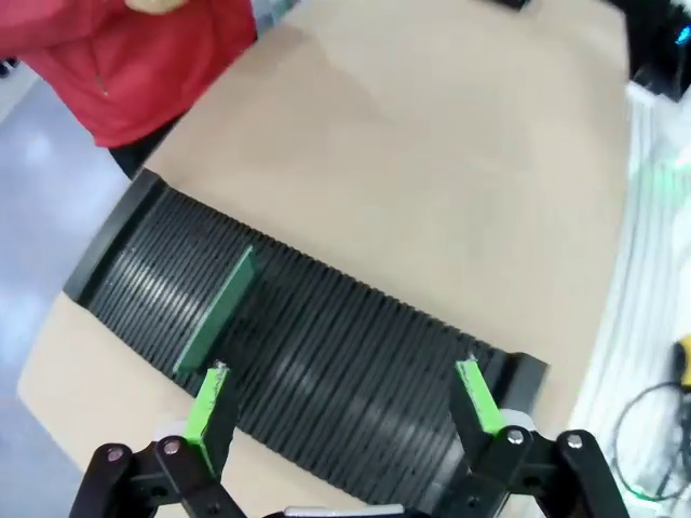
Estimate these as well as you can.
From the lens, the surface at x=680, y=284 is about 20in away.
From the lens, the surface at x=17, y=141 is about 71in away.
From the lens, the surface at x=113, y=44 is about 17in away.
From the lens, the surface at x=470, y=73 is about 20in away.
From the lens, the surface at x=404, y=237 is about 16in away.
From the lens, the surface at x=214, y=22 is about 20in away.
